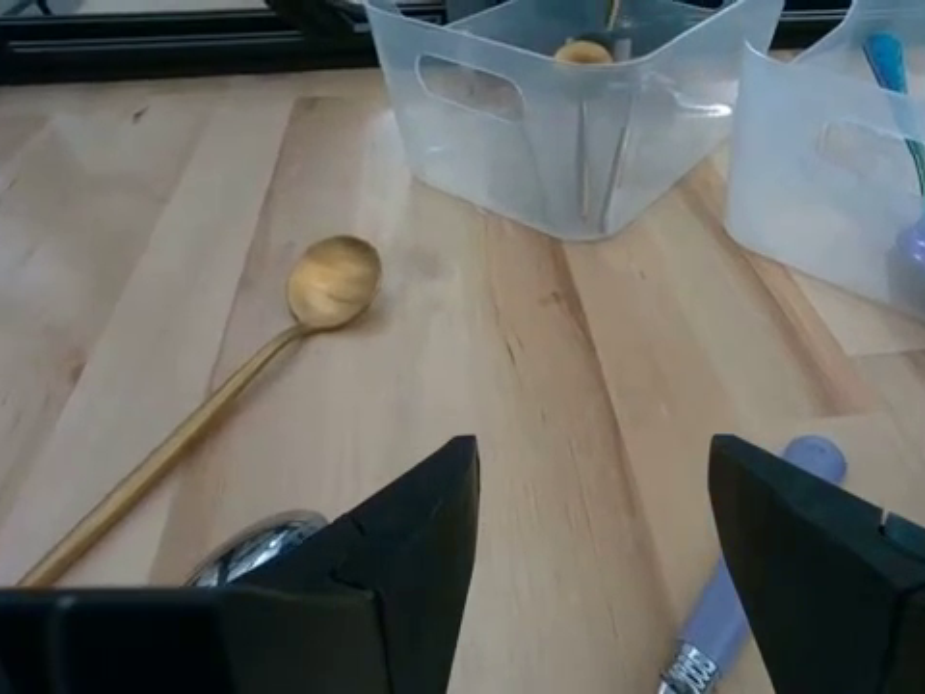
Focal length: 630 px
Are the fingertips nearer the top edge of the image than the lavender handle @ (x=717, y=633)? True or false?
true
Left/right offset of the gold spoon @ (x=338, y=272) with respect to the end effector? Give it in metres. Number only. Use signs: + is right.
-0.09
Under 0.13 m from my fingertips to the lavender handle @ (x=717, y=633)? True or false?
true
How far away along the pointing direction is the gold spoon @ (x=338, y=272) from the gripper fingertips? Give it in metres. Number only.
0.13
